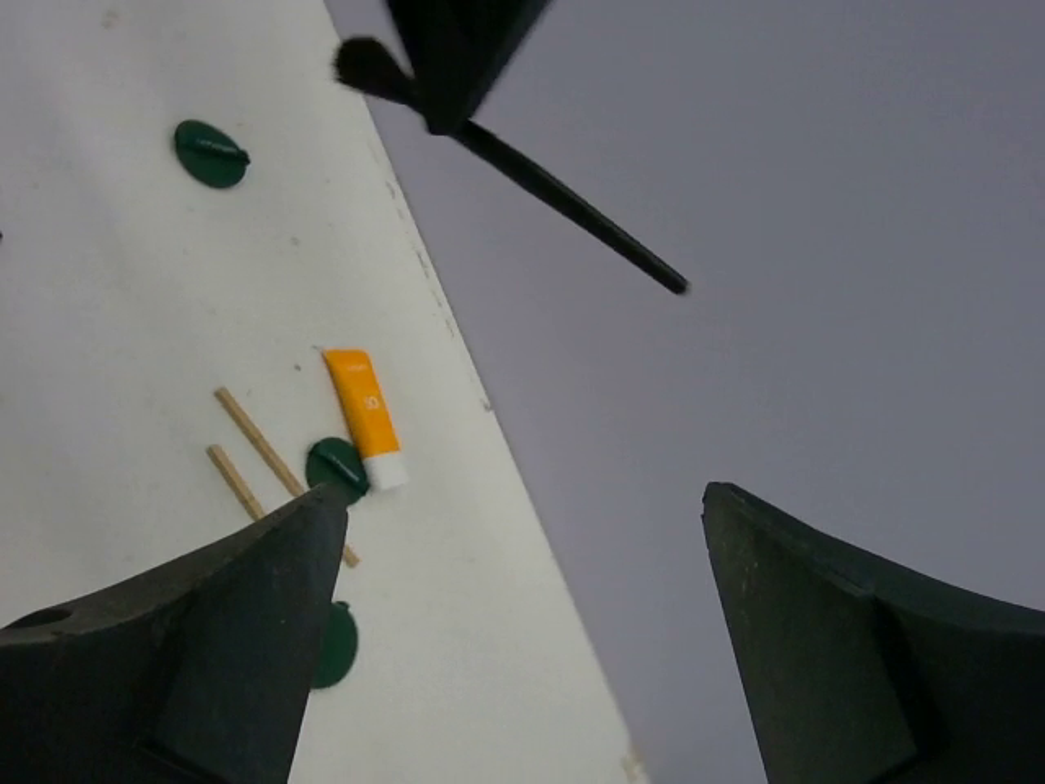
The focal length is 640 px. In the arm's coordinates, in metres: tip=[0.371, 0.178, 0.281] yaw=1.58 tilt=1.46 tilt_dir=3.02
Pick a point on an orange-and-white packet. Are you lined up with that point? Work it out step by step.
Orange-and-white packet: pixel (363, 417)
Going straight down, the gripper lands at: (55, 653)
Gap right in the picture ≈ 0.142 m
Gap up in the picture ≈ 0.189 m
Picture right, in the arm's axes = (cos(yaw), sin(yaw)) = (cos(1.58), sin(1.58)) = (-0.009, 1.000)
Picture up, in the arm's axes = (-sin(yaw), cos(yaw)) = (-1.000, -0.009)
Move = gap right × picture right + gap up × picture up = 0.142 × (-0.009, 1.000) + 0.189 × (-1.000, -0.009) = (-0.190, 0.140) m
Goal = tip + move = (0.371, 0.178) + (-0.190, 0.140) = (0.181, 0.318) m
Distance to move = √((-0.190)² + 0.140²) = 0.236 m
Lined up (within 0.02 m)? 0.236 ≥ 0.02, so no
